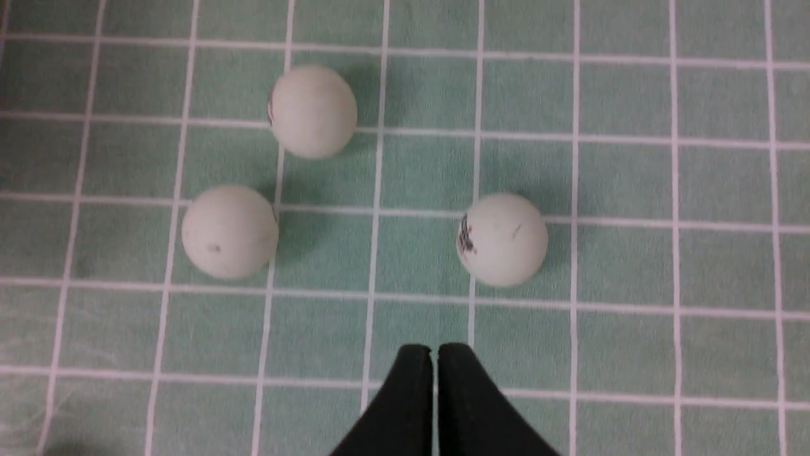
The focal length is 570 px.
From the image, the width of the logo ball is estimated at 40 mm.
